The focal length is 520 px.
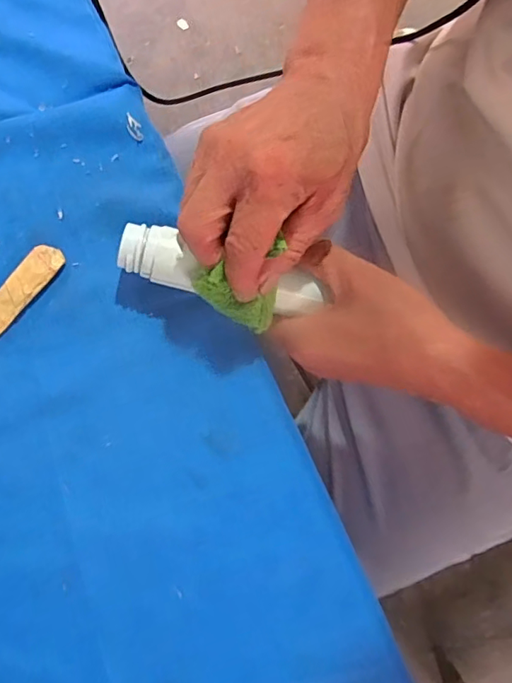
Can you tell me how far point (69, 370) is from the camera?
1.055 feet

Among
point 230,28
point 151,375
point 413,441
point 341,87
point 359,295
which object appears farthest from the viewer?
point 230,28

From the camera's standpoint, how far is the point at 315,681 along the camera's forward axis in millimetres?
320

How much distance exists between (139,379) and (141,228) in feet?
0.311

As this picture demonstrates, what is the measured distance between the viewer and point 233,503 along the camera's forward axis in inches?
12.94

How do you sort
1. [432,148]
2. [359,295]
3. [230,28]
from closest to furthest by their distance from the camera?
[359,295] < [432,148] < [230,28]

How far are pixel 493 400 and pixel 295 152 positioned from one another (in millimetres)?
165

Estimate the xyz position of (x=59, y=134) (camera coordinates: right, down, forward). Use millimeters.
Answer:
(-137, -144, 338)

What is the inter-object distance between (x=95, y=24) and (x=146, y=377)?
258 millimetres

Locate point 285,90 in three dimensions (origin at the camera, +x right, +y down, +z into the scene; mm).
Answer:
(15, -135, 272)

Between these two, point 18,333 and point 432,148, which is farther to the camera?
point 432,148

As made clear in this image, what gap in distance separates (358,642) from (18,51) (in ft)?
1.459

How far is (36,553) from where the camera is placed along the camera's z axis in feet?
1.023

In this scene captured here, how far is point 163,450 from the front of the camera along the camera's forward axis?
1.072ft

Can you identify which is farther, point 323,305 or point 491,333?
point 491,333

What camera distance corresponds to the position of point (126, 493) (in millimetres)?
322

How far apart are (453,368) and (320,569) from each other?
5.62 inches

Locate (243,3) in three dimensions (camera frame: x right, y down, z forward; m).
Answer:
(-0.028, -0.700, 1.028)

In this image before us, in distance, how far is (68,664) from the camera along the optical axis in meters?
0.308

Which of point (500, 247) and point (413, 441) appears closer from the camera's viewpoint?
point (500, 247)

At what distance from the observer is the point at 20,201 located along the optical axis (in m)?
0.332

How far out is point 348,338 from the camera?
30.6 centimetres

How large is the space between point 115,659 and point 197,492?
105 mm
